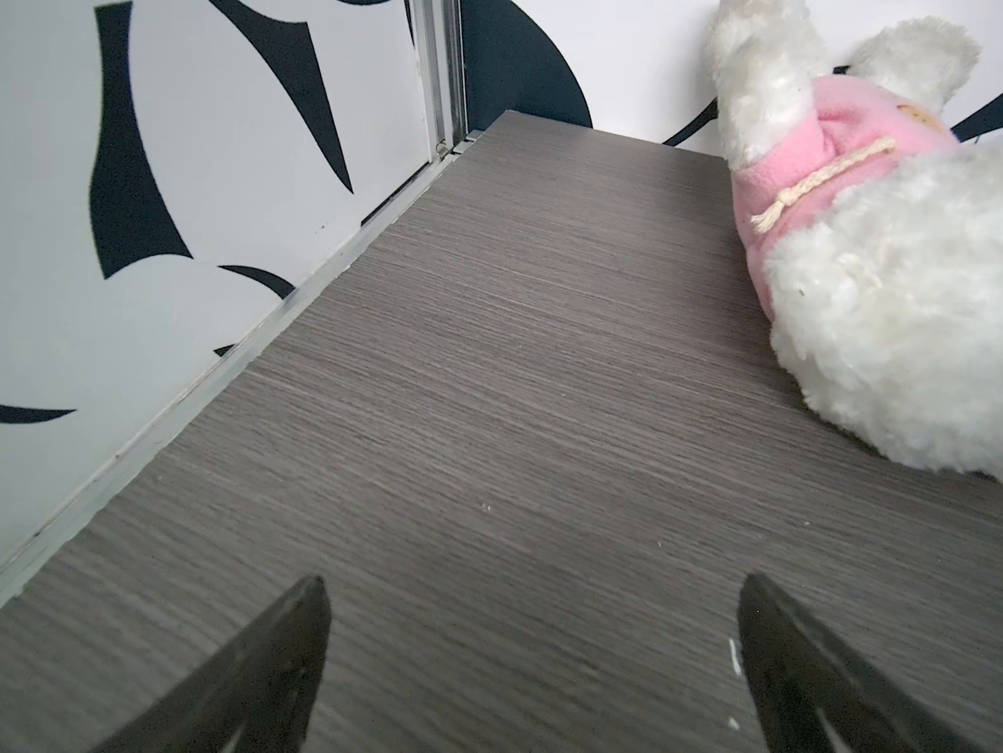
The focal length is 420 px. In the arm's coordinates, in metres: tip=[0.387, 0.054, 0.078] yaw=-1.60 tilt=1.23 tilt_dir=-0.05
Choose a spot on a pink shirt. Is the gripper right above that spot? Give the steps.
Pink shirt: at (859, 113)
Spot straight below the gripper: (514, 663)
Gap right in the picture ~ 0.159 m
Gap up in the picture ~ 0.193 m
Picture right, in the arm's axes = (cos(yaw), sin(yaw)) = (cos(-1.60), sin(-1.60)) = (-0.029, -1.000)
Picture up, in the arm's axes = (-sin(yaw), cos(yaw)) = (1.000, -0.029)
Move = gap right * picture right + gap up * picture up = 0.159 * (-0.029, -1.000) + 0.193 * (1.000, -0.029) = (0.188, -0.165) m
Goal = tip + move = (0.387, 0.054) + (0.188, -0.165) = (0.575, -0.111) m
Length of the move = sqrt(0.188**2 + (-0.165)**2) = 0.250 m
Lined up (within 0.02 m)? 0.250 >= 0.02, so no
